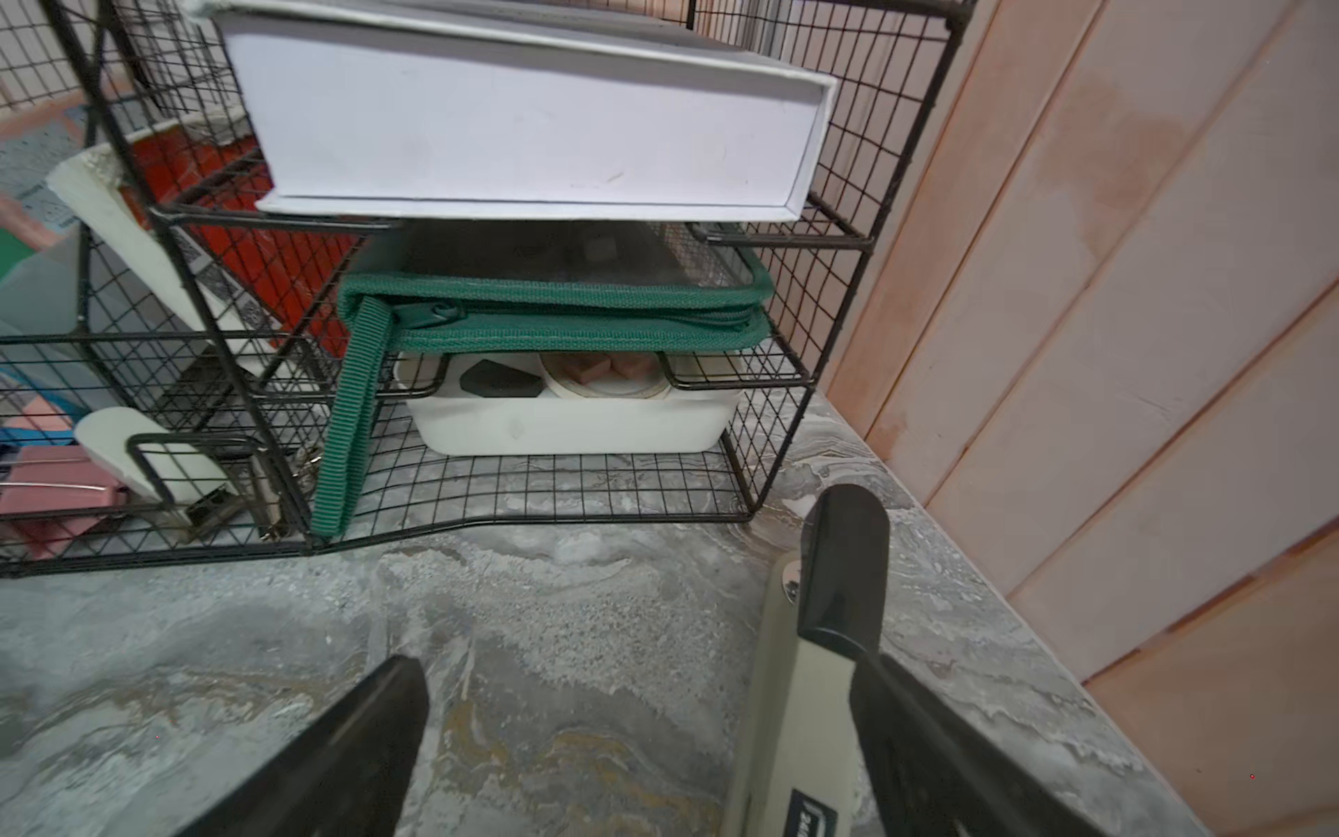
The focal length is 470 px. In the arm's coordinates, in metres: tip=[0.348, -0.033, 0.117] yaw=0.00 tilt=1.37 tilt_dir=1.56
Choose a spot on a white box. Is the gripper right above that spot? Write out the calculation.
White box: at (536, 138)
Where the gripper would land: (629, 835)
Offset right in the image ≈ -0.038 m
Offset up in the image ≈ 0.112 m
Image right, in the arm's axes = (cos(yaw), sin(yaw)) = (cos(0.00), sin(0.00)) = (1.000, 0.000)
Image up, in the arm's axes = (-sin(yaw), cos(yaw)) = (0.000, 1.000)
Move = offset right * image right + offset up * image up = -0.038 * (1.000, 0.000) + 0.112 * (0.000, 1.000) = (-0.038, 0.112) m
Target = tip + move = (0.348, -0.033) + (-0.038, 0.112) = (0.310, 0.079) m
Distance to move = sqrt((-0.038)^2 + 0.112^2) = 0.118 m
Lined up (within 0.02 m)? 0.118 >= 0.02, so no
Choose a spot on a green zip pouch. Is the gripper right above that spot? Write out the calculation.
Green zip pouch: at (551, 319)
Where the gripper would land: (629, 835)
Offset right in the image ≈ -0.042 m
Offset up in the image ≈ 0.133 m
Image right, in the arm's axes = (cos(yaw), sin(yaw)) = (cos(0.00), sin(0.00)) = (1.000, 0.000)
Image up, in the arm's axes = (-sin(yaw), cos(yaw)) = (0.000, 1.000)
Move = offset right * image right + offset up * image up = -0.042 * (1.000, 0.000) + 0.133 * (0.000, 1.000) = (-0.042, 0.133) m
Target = tip + move = (0.348, -0.033) + (-0.042, 0.133) = (0.306, 0.100) m
Distance to move = sqrt((-0.042)^2 + 0.133^2) = 0.139 m
Lined up (within 0.02 m)? 0.139 >= 0.02, so no
